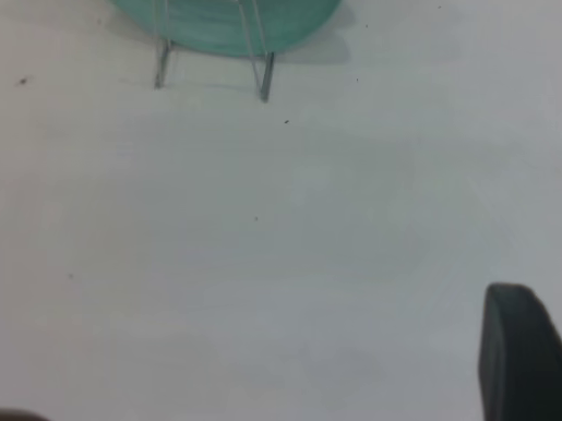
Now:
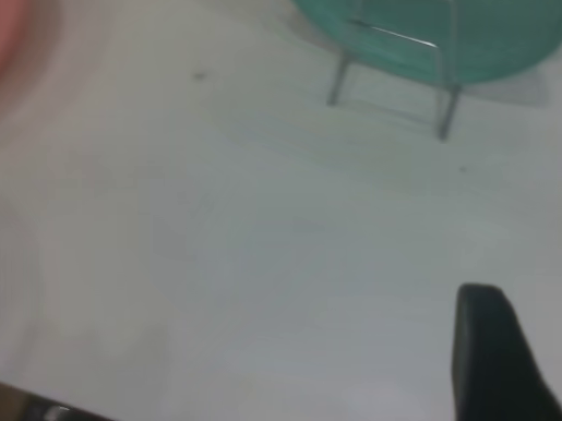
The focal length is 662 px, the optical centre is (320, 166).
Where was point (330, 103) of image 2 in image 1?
[156, 87]
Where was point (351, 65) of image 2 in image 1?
[172, 53]
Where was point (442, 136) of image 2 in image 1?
[264, 100]
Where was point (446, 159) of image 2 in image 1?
[271, 117]
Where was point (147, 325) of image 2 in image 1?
[0, 316]
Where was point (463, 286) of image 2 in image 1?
[302, 215]
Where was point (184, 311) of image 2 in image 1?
[38, 295]
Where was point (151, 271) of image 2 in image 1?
out of view
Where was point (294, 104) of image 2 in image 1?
[121, 93]
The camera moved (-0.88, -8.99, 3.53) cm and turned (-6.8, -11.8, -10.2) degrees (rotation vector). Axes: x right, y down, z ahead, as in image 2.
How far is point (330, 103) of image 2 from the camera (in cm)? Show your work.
Match in image 1: (156, 87)
Lens distortion: small
With the camera's turn undone = (156, 87) rotated by (6.8, 11.8, 10.2) degrees = (316, -7)
Shift in y = -7 - 103 = -110 px
Pixels from centre = -7 - 166 = -173 px
Depth = (focal length * move down - pixels from centre * move ahead) / shift = (662 * (-8.99) - (-173) * 3.53) / (-110) = (-5951.38 - (-610.69)) / (-110) = -5340.69 / (-110) = 48.6 cm
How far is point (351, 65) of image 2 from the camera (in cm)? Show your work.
Match in image 1: (172, 53)
Lens distortion: small
With the camera's turn undone = (172, 53) rotated by (6.8, 11.8, 10.2) degrees = (337, -39)
Shift in y = -39 - 65 = -104 px
Pixels from centre = -39 - 166 = -205 px
Depth = (focal length * move down - pixels from centre * move ahead) / shift = (662 * (-8.99) - (-205) * 3.53) / (-104) = (-5951.38 - (-723.65)) / (-104) = -5227.73 / (-104) = 50.3 cm
